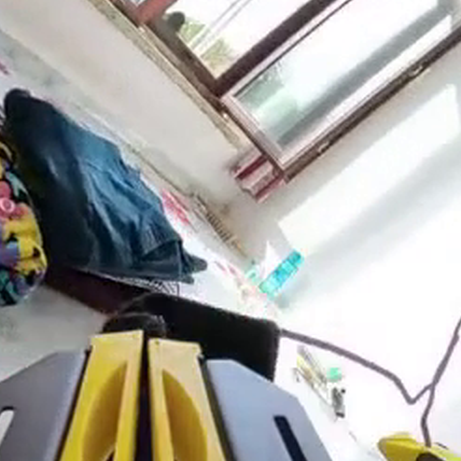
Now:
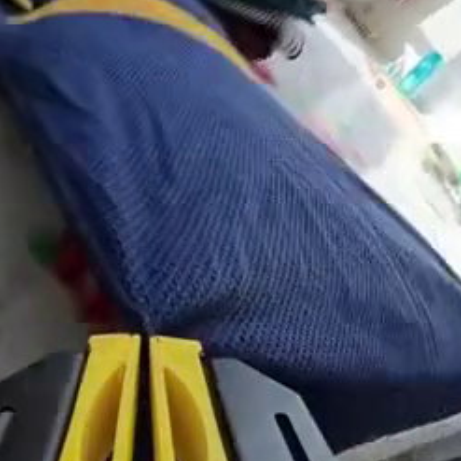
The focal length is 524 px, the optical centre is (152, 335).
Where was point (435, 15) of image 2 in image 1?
[294, 213]
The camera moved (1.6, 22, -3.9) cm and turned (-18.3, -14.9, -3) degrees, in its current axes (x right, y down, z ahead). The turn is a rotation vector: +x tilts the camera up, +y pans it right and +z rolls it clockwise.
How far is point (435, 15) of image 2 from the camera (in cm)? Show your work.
Same point in image 1: (294, 213)
Lens distortion: too large to triangulate
Depth by eye: about 198.4 cm
